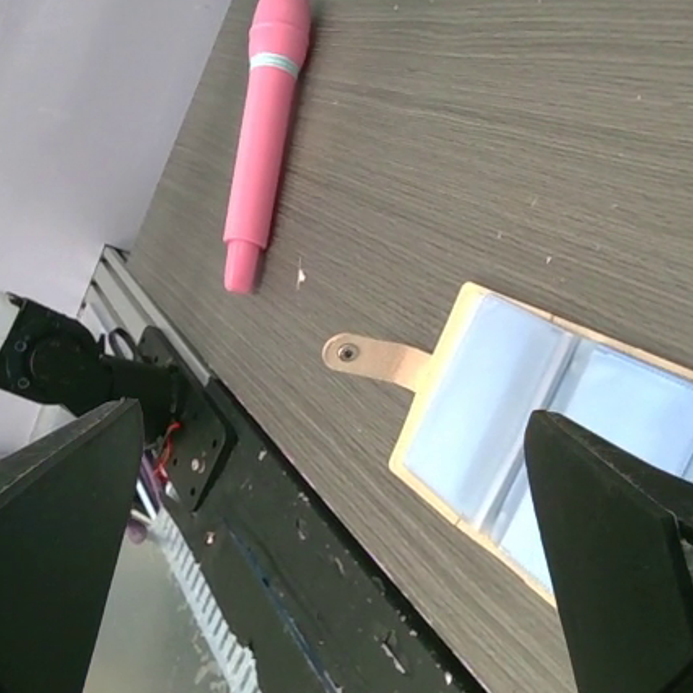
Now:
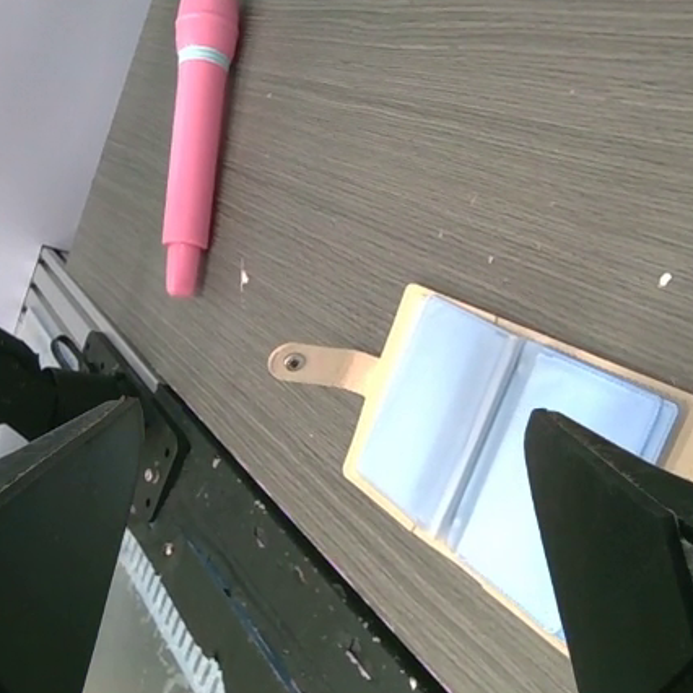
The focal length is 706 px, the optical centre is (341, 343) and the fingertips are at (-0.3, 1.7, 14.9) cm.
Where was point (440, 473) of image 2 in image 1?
[486, 468]
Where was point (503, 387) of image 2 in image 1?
[556, 384]
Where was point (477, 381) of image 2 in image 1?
[529, 377]
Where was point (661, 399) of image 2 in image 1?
out of view
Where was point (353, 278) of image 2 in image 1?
[409, 278]
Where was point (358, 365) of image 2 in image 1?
[410, 360]
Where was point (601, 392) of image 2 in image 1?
[656, 390]
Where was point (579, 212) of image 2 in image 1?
[641, 214]
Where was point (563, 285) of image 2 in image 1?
[621, 285]
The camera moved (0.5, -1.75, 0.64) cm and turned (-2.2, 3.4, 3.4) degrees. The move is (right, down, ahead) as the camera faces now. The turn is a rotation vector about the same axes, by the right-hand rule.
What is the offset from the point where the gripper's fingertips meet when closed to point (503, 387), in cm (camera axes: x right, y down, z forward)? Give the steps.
Same point in image 1: (556, 384)
Lens distortion: small
Corrected for the turn = (556, 384) rotated by (2.2, -3.4, -3.4) degrees = (512, 345)
Parallax in y = 345 - 387 = -42 px
Pixels from centre = 345 - 343 = 2 px
Depth = (focal length * move down - pixels from centre * move ahead) / parallax = (706 * (-1.75) - 2 * 0.64) / (-42) = (-1235.5 - 1.28) / (-42) = -1236.78 / (-42) = 29.4 cm
Right of the camera = (x - centre x) * depth / focal length = (503 - 341) * 29.4 / 706 = 6.7 cm
Down from the camera = (y - centre y) * depth / focal length = (387 - 343) * 29.4 / 706 = 1.8 cm
Offset = (right, down, depth) - fingertips = (6.7, 1.8, 29.4) - (-0.3, 1.7, 14.9) = (7.0, 0.1, 14.5) cm
If I closed now, would that point be between the fingertips? no
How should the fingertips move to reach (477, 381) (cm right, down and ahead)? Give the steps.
Same point in image 1: (529, 377)
Lens distortion: small
Corrected for the turn = (529, 377) rotated by (2.2, -3.4, -3.4) degrees = (486, 340)
Parallax in y = 340 - 381 = -41 px
Pixels from centre = 340 - 343 = -3 px
Depth = (focal length * move down - pixels from centre * move ahead) / parallax = (706 * (-1.75) - (-3) * 0.64) / (-41) = (-1235.5 - (-1.92)) / (-41) = -1233.58 / (-41) = 30.1 cm
Right of the camera = (x - centre x) * depth / focal length = (477 - 341) * 30.1 / 706 = 5.8 cm
Down from the camera = (y - centre y) * depth / focal length = (381 - 343) * 30.1 / 706 = 1.6 cm
Offset = (right, down, depth) - fingertips = (5.8, 1.6, 30.1) - (-0.3, 1.7, 14.9) = (6.1, -0.1, 15.2) cm
If I closed now, would that point be between the fingertips? no
